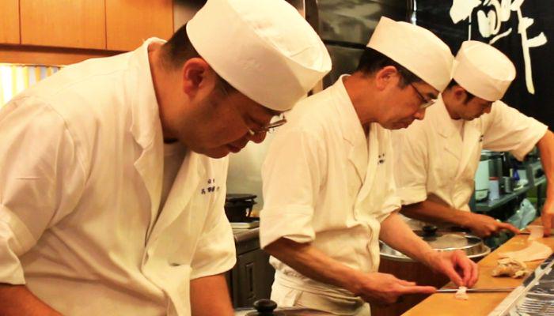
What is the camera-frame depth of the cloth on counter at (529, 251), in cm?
254.3
